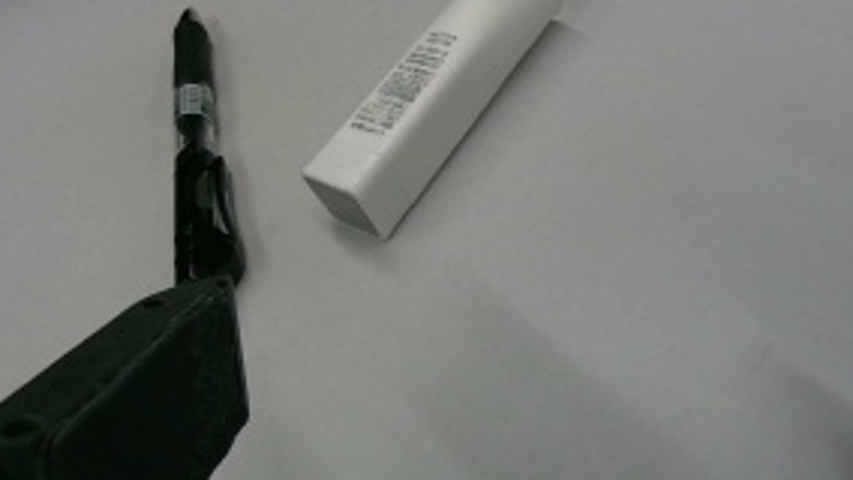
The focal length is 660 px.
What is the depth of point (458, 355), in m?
0.136
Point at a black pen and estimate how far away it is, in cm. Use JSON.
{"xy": [193, 148], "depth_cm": 18.5}
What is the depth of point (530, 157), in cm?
16.3
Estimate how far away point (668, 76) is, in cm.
16.8
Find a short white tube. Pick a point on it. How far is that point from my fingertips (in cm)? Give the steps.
Where the fingertips would meet: at (549, 289), depth ≈ 11.2 cm
Short white tube: at (443, 82), depth ≈ 15.8 cm
Ahead = object depth − fingertip depth = 15.8 − 11.2 = 4.6 cm
Right of the fingertips ≈ -2.2 cm
Down from the fingertips ≈ -4.7 cm
Total distance = √(ahead² + right² + down²) = √(4.6² + (-2.2)² + (-4.7)²) = 6.9 cm
